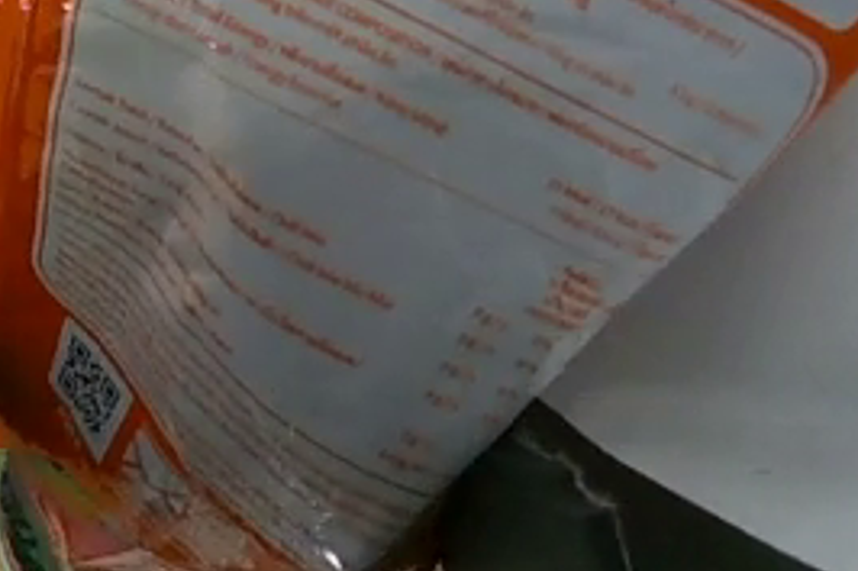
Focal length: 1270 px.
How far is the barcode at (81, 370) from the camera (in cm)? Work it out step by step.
Actual size: about 1.1 cm
Endpoints: (62, 337), (115, 430)
Size in the image = sqrt((115 - 62)^2 + (430 - 337)^2) = 107 px
Depth = focal length * actual size / size in the image = 1270 * 1.1 / 107 = 13.1 cm
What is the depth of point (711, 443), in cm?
14.2
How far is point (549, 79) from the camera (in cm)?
9.5
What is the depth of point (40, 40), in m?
0.108
